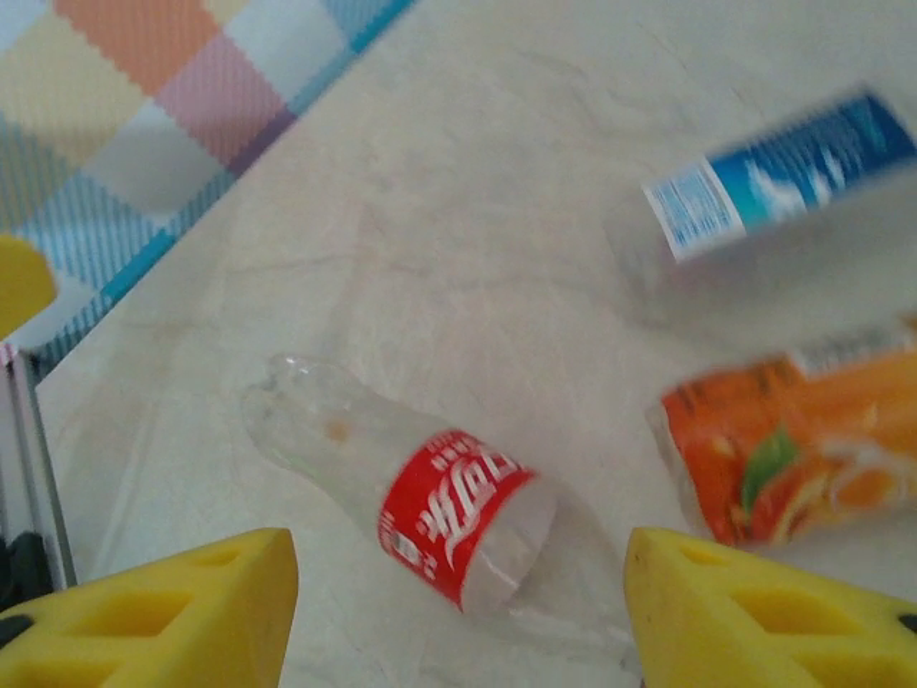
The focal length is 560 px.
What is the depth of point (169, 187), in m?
0.535
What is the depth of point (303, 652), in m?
0.275
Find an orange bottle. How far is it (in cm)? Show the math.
Location: (788, 459)
Opposite edges: (779, 356), (828, 524)
Apparent size = √((828 − 779)² + (524 − 356)²) = 175 px
Physical size ≈ 5.5 cm
Depth = focal length × physical size / apparent size = 560 × 5.5 / 175 = 17.6 cm
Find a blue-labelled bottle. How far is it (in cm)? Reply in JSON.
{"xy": [774, 179], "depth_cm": 21.8}
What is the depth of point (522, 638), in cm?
23.5
